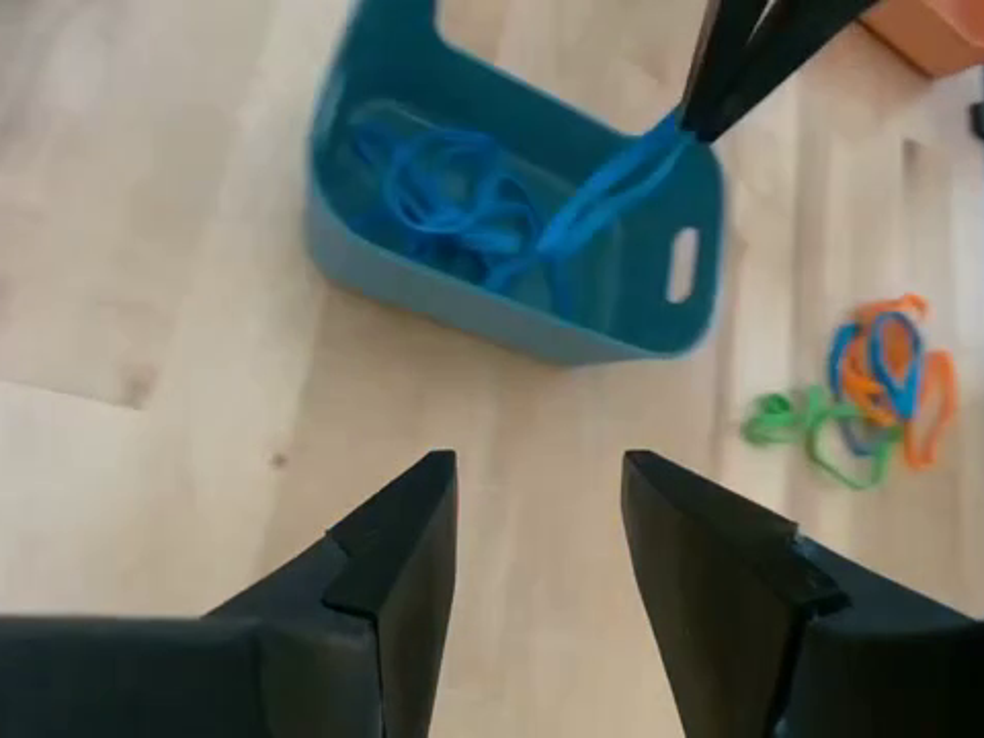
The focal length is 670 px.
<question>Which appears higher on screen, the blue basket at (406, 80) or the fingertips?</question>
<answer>the blue basket at (406, 80)</answer>
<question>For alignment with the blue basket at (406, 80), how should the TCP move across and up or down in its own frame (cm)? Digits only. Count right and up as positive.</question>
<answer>-4.1, 7.5</answer>
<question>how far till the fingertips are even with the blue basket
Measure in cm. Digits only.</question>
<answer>18.7</answer>
